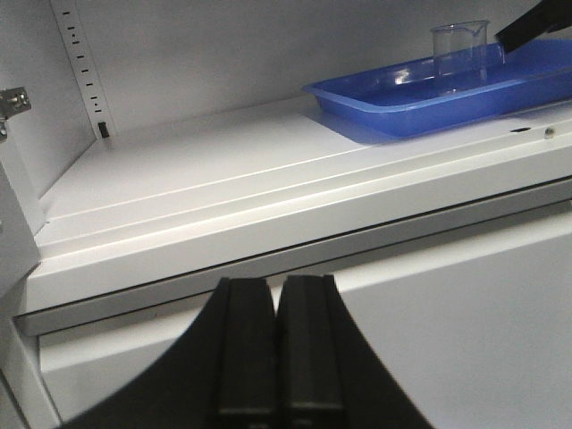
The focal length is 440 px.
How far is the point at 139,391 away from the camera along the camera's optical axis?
2.85 inches

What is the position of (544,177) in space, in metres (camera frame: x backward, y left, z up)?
(-0.327, -0.197, 0.013)

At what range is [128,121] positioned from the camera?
2.238 feet

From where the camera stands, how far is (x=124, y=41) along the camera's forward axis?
649 millimetres

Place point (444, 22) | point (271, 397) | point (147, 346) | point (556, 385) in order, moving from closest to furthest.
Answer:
point (271, 397)
point (147, 346)
point (556, 385)
point (444, 22)

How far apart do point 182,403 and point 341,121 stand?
445 millimetres

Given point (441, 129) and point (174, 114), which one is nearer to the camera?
point (441, 129)

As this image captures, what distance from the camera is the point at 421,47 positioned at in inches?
29.33

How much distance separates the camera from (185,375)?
77 mm

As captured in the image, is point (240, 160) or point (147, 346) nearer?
point (147, 346)

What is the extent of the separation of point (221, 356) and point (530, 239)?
320 millimetres

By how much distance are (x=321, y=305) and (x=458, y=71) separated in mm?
452

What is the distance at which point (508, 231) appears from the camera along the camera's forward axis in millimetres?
336

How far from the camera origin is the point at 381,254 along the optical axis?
0.33 m

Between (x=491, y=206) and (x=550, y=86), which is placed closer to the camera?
(x=491, y=206)

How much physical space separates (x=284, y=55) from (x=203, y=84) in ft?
0.45

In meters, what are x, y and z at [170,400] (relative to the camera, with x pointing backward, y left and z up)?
(-0.070, 0.017, -0.032)

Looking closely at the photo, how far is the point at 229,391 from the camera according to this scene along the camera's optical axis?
0.241ft

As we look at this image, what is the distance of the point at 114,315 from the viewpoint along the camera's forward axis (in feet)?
0.99

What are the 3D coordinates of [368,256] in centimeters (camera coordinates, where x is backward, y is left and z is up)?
(-32.3, -6.8, -4.5)

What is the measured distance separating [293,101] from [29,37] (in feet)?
1.16

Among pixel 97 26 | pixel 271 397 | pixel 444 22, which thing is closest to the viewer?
pixel 271 397

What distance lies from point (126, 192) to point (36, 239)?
95mm
